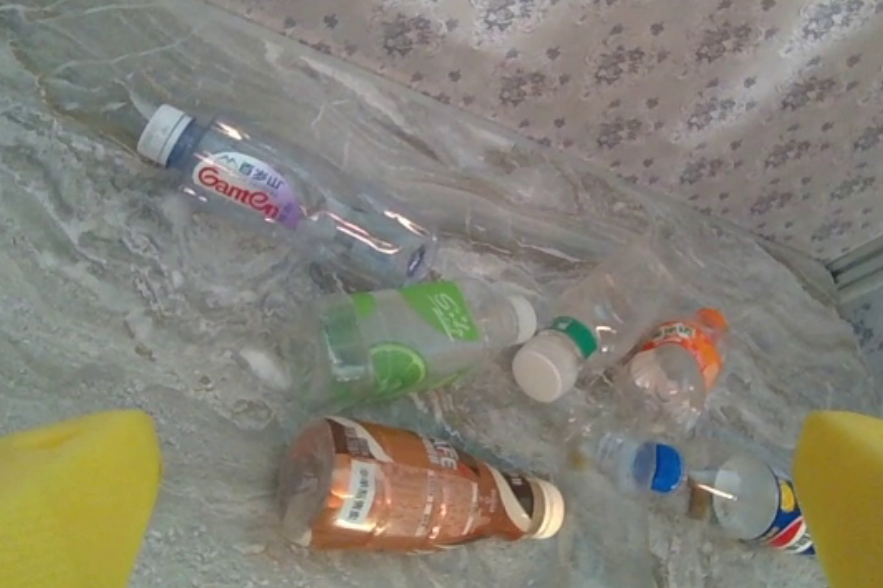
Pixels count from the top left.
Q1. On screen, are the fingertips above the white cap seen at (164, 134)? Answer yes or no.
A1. No

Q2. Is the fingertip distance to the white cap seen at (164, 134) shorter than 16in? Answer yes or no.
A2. Yes

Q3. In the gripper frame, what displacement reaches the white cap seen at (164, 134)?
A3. 6.7in to the left; 1.9in down; 10.6in forward

